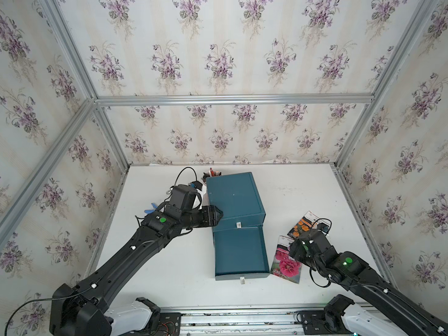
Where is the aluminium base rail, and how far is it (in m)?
(228, 322), 0.765 m
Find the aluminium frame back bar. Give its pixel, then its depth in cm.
(189, 98), 96.9 cm
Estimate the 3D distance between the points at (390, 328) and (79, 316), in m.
0.676
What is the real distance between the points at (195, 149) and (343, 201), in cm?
78.9
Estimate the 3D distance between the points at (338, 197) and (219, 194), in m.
0.651
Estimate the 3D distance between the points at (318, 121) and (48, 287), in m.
1.143
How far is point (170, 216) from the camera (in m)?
0.591
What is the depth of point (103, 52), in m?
0.831
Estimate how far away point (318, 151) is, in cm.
122.0
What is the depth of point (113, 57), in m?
0.845
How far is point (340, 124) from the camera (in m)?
1.091
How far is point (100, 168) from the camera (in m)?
1.038
